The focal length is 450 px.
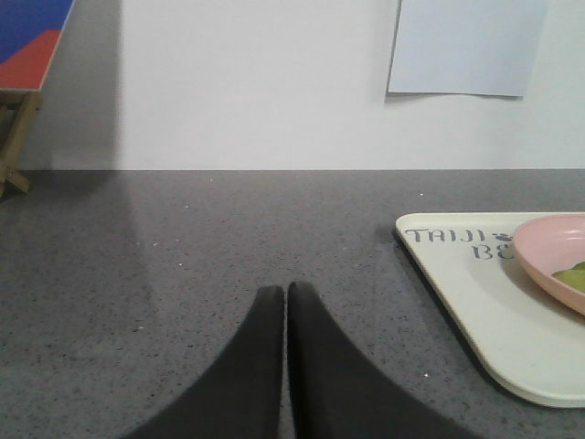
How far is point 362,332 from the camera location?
0.33 metres

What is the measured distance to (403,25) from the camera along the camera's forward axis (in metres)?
0.64

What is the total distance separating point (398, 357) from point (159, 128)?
526 millimetres

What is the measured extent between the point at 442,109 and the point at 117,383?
0.61 m

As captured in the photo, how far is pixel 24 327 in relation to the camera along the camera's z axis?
0.32 metres

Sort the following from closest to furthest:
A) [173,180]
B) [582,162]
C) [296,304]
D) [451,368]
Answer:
[296,304], [451,368], [173,180], [582,162]

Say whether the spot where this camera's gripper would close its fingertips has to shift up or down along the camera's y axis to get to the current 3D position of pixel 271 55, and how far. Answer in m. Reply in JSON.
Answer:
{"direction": "up", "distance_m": 0.243}

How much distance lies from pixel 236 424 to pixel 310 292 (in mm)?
49

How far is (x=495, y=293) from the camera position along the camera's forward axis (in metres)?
0.38

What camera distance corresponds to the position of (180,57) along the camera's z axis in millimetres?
664

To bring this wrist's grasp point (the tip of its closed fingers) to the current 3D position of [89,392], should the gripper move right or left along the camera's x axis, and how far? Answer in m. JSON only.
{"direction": "left", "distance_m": 0.112}

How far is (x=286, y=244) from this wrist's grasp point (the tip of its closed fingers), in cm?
34.1

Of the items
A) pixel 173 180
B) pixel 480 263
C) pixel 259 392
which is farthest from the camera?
pixel 173 180

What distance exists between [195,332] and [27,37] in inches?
13.80

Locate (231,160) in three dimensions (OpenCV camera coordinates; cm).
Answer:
(-8.1, -6.3, 72.2)

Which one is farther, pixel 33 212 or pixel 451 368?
pixel 33 212

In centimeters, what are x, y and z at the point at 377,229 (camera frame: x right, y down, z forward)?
(10.6, 3.3, 50.2)

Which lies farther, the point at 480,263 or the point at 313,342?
the point at 480,263

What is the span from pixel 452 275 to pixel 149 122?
496 mm

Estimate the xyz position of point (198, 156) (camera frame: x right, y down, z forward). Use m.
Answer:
(-0.132, -0.068, 0.719)

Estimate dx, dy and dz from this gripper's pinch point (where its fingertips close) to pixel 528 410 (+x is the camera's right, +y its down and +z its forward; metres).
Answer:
(0.140, 0.090, 0.137)

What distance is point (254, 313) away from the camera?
0.319 ft

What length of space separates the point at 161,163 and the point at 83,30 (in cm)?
21.6

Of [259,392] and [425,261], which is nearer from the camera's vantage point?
[259,392]

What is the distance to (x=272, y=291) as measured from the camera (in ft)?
0.36

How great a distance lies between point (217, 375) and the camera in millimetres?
75

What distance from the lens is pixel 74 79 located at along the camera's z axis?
2.191 ft
